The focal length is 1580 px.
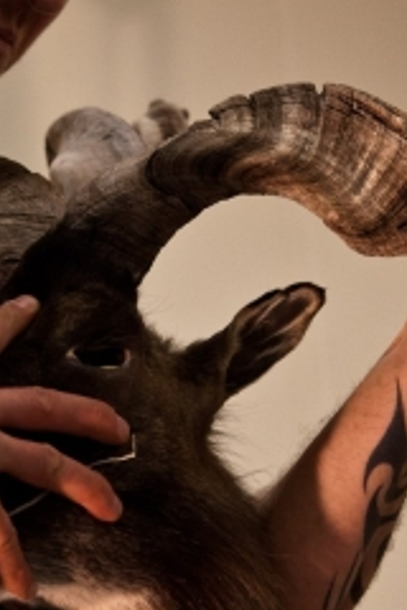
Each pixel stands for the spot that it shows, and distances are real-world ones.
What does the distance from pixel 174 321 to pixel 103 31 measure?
31.2 inches

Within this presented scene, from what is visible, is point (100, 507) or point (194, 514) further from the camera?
point (194, 514)

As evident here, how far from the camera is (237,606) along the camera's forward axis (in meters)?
1.57

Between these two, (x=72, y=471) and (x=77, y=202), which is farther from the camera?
(x=77, y=202)

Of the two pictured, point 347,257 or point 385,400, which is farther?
point 347,257

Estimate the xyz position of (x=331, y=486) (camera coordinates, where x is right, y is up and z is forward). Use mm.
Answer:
(136, -194, 1684)

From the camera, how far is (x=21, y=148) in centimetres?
367

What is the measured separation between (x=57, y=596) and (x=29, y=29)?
0.62 meters

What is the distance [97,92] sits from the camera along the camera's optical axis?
3.76 meters

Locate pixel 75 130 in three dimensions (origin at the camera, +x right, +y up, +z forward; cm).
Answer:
(-17, 22, 204)

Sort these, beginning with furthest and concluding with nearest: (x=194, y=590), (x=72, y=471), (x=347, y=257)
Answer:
(x=347, y=257) > (x=194, y=590) > (x=72, y=471)

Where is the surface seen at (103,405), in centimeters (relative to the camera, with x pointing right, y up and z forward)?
(-9, -9, 134)

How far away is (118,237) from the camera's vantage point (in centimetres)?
155

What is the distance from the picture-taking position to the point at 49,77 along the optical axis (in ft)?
12.3

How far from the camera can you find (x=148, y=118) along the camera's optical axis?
208 cm

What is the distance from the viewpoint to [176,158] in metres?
1.52

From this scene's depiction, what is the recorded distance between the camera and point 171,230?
1.58 m

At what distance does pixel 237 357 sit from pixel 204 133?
0.36 meters

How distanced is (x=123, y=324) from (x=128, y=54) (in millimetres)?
2325

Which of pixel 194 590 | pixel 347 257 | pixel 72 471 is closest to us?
pixel 72 471

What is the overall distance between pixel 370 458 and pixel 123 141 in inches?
23.0

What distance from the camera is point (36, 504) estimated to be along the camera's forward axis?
1400 millimetres

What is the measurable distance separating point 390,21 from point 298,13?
0.22 m
